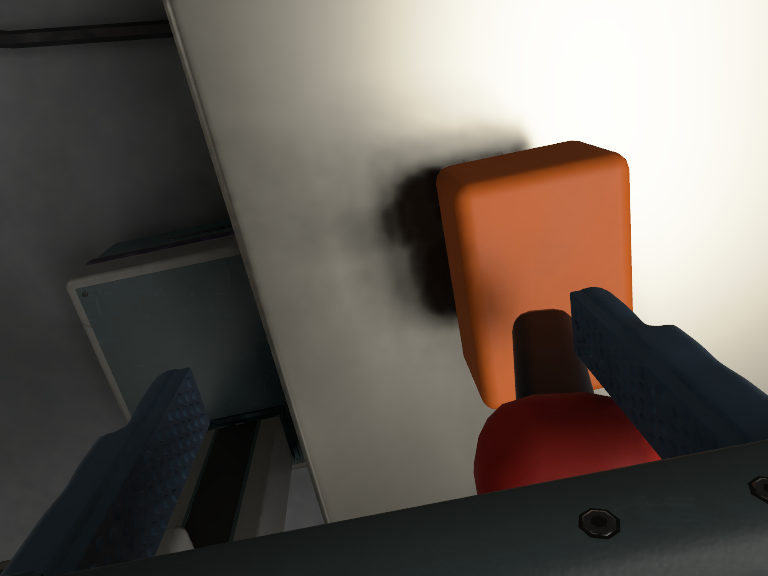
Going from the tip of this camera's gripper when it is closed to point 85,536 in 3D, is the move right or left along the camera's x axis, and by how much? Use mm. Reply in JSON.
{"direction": "left", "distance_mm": 55}

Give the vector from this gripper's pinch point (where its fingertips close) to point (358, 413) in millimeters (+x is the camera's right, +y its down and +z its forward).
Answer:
(-18, 66, 218)

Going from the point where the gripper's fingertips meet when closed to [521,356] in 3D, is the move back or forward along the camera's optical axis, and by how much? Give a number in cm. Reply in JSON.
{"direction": "forward", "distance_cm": 3.4}

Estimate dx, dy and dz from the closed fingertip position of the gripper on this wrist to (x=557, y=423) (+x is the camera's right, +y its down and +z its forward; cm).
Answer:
(4.3, 1.3, -2.3)

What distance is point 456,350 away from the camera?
368 millimetres

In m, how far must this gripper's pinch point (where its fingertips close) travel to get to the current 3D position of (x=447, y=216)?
0.124

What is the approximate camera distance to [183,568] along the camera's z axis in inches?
2.81

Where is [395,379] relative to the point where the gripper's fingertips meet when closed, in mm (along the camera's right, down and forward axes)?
(7, 41, 210)

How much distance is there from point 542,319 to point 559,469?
9.0cm

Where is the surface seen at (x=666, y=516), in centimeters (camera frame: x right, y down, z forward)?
(3.3, 2.7, 6.5)

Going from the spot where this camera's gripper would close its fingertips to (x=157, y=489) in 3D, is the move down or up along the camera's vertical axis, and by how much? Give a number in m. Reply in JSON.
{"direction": "down", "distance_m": 0.025}

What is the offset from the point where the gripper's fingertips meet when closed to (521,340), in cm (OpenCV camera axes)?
(5.1, -0.1, 4.3)

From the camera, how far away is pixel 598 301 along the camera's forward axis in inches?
5.79

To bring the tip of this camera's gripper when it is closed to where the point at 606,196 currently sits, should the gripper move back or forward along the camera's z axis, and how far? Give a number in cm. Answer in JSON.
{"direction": "forward", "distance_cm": 7.9}

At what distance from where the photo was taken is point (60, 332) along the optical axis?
1.250m

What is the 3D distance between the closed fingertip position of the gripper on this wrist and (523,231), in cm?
11.3

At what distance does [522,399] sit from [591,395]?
1.8cm

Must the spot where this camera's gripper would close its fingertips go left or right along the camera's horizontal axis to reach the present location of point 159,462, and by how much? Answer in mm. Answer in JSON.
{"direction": "left", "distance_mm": 53}

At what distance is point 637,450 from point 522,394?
1.92 inches

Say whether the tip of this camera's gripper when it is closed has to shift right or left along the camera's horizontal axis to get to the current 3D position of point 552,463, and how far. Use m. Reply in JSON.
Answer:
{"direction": "right", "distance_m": 0.040}
